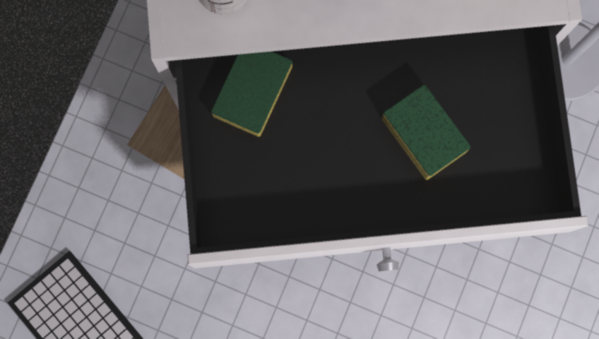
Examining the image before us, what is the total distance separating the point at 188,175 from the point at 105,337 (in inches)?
20.85

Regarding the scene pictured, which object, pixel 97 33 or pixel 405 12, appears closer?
pixel 405 12

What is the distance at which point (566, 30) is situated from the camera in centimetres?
122.6

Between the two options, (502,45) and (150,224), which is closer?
(502,45)

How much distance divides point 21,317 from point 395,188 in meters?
0.713

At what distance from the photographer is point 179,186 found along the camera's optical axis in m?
1.663

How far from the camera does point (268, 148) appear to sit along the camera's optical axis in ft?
4.121

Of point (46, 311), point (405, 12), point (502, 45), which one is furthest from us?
point (46, 311)

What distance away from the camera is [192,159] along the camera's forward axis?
4.042 ft

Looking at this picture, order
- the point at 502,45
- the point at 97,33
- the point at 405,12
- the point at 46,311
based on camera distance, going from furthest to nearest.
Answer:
the point at 97,33
the point at 46,311
the point at 502,45
the point at 405,12

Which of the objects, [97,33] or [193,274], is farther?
[97,33]

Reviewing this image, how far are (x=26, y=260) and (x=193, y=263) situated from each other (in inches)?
23.17

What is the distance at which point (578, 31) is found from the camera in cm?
169.4

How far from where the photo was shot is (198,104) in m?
1.264

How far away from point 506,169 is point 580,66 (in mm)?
513

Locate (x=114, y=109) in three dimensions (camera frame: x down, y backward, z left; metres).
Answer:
(-0.101, -1.682, 0.314)

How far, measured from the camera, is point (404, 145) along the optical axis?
1237mm

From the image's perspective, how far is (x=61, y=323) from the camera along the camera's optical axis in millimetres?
1613

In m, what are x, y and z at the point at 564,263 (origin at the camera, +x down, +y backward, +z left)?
(0.156, -1.647, -0.440)

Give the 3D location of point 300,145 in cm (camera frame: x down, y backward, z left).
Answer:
(-3.1, -125.7, -0.1)

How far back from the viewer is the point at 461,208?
1246mm

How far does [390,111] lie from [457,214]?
15.5 centimetres

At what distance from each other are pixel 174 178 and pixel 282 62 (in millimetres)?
481
